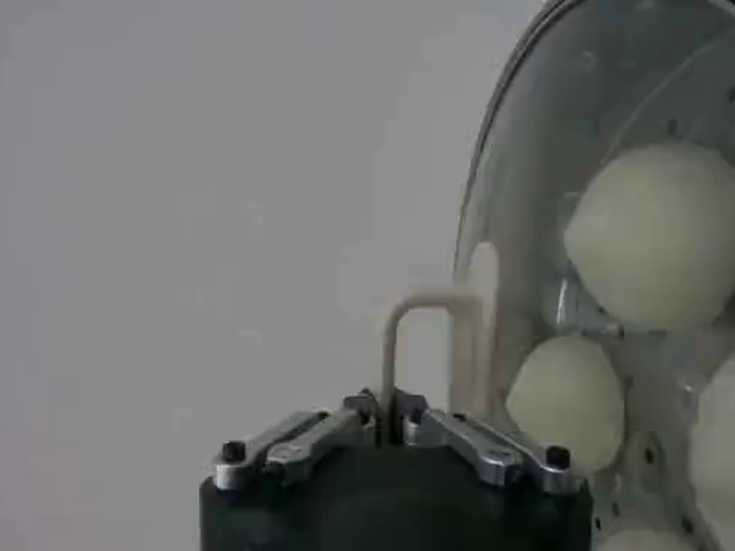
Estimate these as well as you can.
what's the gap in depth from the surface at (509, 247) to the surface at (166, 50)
Approx. 17.9 centimeters.
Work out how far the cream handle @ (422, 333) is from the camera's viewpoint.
Approx. 54.2 centimeters.
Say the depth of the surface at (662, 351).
Approx. 22.6 centimeters.
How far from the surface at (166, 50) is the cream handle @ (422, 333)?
Approx. 39.2 centimeters.
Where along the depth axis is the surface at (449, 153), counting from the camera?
Approx. 51.9 centimeters.
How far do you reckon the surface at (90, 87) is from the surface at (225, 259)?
Approx. 21.5 centimeters.
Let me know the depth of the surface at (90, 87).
Approx. 48.2 centimeters.
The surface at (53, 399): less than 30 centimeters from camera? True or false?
False.
